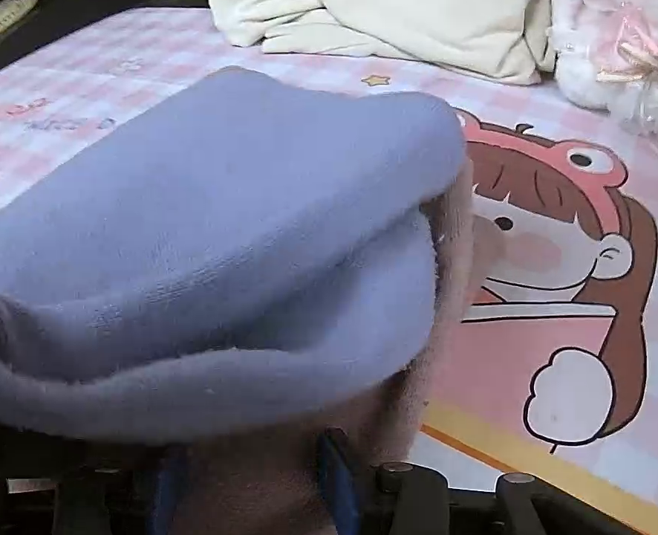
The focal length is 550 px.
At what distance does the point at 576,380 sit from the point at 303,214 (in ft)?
0.41

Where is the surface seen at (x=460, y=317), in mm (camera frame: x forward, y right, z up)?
(220, 54, -19)

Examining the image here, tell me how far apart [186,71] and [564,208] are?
1.079 feet

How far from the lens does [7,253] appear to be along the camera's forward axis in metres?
0.18

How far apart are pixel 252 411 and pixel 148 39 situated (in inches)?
20.95

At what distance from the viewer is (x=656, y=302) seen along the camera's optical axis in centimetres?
21.7

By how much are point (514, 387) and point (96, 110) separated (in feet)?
1.23

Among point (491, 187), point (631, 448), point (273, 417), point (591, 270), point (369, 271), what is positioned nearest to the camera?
point (273, 417)

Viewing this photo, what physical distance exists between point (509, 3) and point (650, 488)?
0.34 m

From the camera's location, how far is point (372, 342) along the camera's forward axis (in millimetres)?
134

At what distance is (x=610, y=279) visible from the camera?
0.23m

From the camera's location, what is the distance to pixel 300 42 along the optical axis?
0.45 metres

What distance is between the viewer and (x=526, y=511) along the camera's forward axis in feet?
0.25

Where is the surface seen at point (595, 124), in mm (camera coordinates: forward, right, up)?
(331, 179, 96)

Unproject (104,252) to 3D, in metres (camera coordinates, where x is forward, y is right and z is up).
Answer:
(0.178, -0.076, 0.006)

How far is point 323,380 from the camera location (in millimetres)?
126

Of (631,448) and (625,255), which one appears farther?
(625,255)

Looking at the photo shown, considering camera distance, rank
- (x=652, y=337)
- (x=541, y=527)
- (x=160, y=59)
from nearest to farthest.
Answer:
1. (x=541, y=527)
2. (x=652, y=337)
3. (x=160, y=59)

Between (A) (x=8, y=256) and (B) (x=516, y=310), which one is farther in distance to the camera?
(B) (x=516, y=310)

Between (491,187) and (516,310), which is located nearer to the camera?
(516,310)

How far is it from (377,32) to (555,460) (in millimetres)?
360

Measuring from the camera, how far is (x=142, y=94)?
42.0 centimetres

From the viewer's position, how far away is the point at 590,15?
0.31 meters
